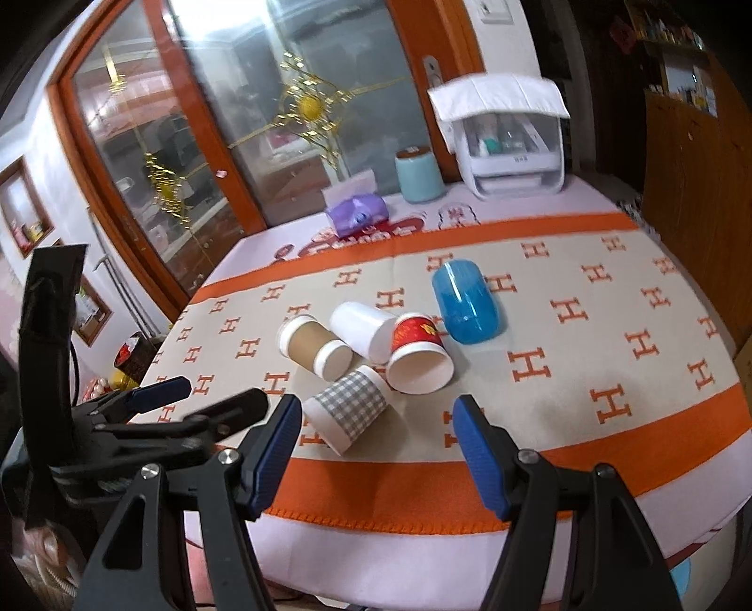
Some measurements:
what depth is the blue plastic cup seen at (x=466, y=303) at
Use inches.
12.8 inches

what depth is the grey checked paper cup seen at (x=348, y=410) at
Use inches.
10.7 inches

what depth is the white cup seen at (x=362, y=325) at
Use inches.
13.8 inches

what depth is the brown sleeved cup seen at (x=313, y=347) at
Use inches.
13.7 inches

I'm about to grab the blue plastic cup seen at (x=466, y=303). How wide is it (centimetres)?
6.8 centimetres

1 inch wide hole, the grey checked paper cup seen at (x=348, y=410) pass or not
no

